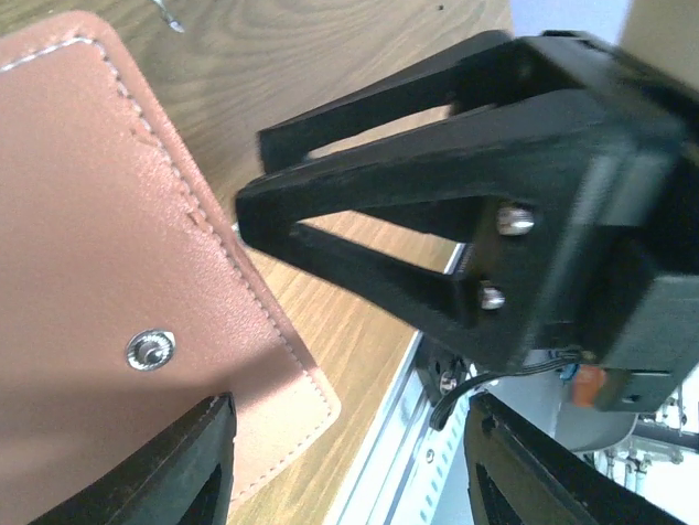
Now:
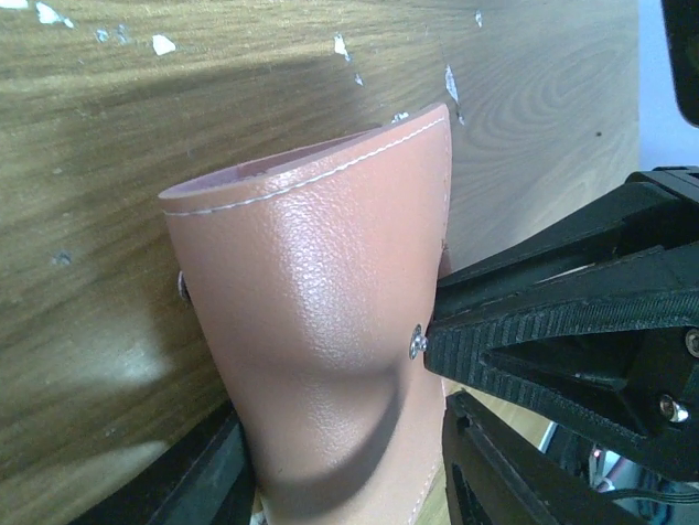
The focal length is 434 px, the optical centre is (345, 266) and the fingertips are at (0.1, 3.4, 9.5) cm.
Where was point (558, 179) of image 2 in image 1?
[380, 70]
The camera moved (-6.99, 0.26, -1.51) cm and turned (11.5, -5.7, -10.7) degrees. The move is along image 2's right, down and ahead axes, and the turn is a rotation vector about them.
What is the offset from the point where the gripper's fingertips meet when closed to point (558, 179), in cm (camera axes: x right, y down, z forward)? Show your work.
Same point in image 1: (380, 70)
Lens distortion: small
Corrected for the turn = (380, 70) rotated by (-11.5, 5.7, 10.7) degrees = (447, 178)
Disparity in x = 447 - 558 = -111 px
Pixels from centre = 447 - 345 = 102 px
Depth = (focal length × move right - pixels from centre × move ahead) / disparity = (434 × (-6.99) - 102 × (-1.51)) / (-111) = (-3033.66 - (-154.02)) / (-111) = -2879.64 / (-111) = 25.9 cm
Right of the camera = (x - centre x) × depth / focal length = (558 - 345) × 25.9 / 434 = 12.7 cm
Down from the camera = (y - centre y) × depth / focal length = (179 - 266) × 25.9 / 434 = -5.2 cm
From the fingertips = (right, down, depth) - fingertips = (12.7, -5.2, 25.9) - (0.1, 3.4, 9.5) = (12.6, -8.6, 16.4) cm
Would closing now pinch that exact spot? no
